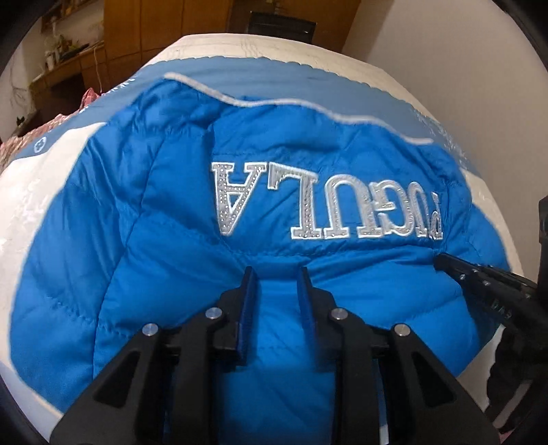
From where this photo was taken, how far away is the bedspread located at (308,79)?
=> Roughly 0.369 meters.
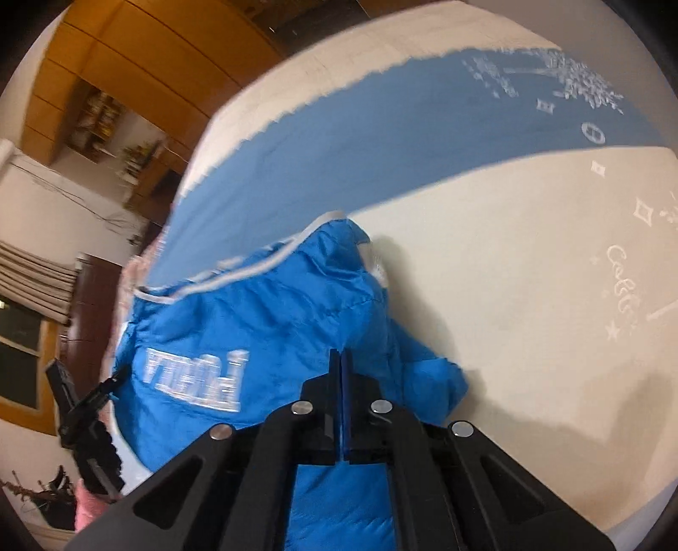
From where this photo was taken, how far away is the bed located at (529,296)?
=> Roughly 0.152 meters.
